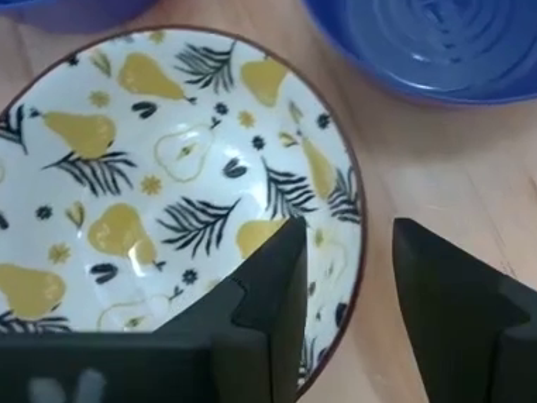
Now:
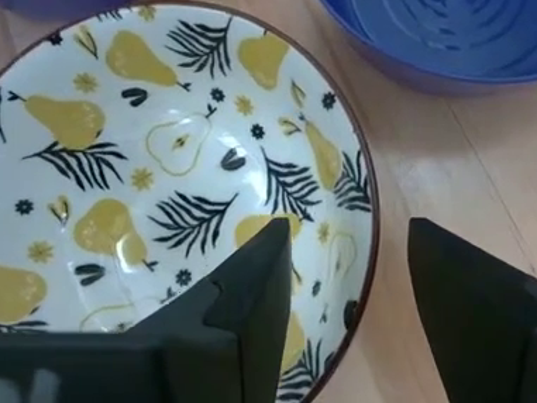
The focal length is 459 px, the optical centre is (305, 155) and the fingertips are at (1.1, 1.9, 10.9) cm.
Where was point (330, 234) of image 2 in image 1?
[324, 240]
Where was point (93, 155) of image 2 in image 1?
[106, 164]
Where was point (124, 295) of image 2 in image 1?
[136, 292]
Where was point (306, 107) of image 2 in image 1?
[303, 125]
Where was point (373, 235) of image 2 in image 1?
[362, 244]
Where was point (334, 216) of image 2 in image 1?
[328, 224]
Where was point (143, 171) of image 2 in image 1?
[151, 178]
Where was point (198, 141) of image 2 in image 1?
[202, 150]
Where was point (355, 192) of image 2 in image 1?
[347, 205]
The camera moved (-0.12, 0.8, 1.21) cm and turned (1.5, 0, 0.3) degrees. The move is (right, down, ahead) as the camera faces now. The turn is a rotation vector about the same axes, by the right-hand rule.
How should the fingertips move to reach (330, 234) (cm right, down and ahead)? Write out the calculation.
Match in image 1: (324, 240)
Lens distortion: small
With the camera's turn undone = (324, 240) rotated by (-1.5, 0, -0.3) degrees = (325, 252)
Parallax in y = 252 - 234 = 18 px
Pixels from centre = 252 - 155 = 97 px
Depth = (focal length * move down - pixels from centre * move ahead) / parallax = (459 * 0.8 - 97 * 1.21) / 18 = (367.2 - 117.37) / 18 = 249.83 / 18 = 13.9 cm
Right of the camera = (x - centre x) * depth / focal length = (330 - 305) * 13.9 / 459 = 0.8 cm
Down from the camera = (y - centre y) * depth / focal length = (234 - 155) * 13.9 / 459 = 2.4 cm
From the fingertips = (right, down, depth) - fingertips = (0.8, 2.4, 13.9) - (1.1, 1.9, 10.9) = (-0.3, 0.5, 3.0) cm
Would closing now pinch that exact spot? no
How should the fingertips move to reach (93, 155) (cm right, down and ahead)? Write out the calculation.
Match in image 1: (106, 164)
Lens distortion: small
With the camera's turn undone = (106, 164) rotated by (-1.5, 0, -0.3) degrees = (106, 177)
Parallax in y = 177 - 155 = 22 px
Pixels from centre = 177 - 155 = 22 px
Depth = (focal length * move down - pixels from centre * move ahead) / parallax = (459 * 0.8 - 22 * 1.21) / 22 = (367.2 - 26.62) / 22 = 340.58 / 22 = 15.5 cm
Right of the camera = (x - centre x) * depth / focal length = (93 - 305) * 15.5 / 459 = -7.2 cm
Down from the camera = (y - centre y) * depth / focal length = (155 - 155) * 15.5 / 459 = 0.0 cm
From the fingertips = (right, down, depth) - fingertips = (-7.2, 0.0, 15.5) - (1.1, 1.9, 10.9) = (-8.3, -1.9, 4.6) cm
Would closing now pinch that exact spot? no
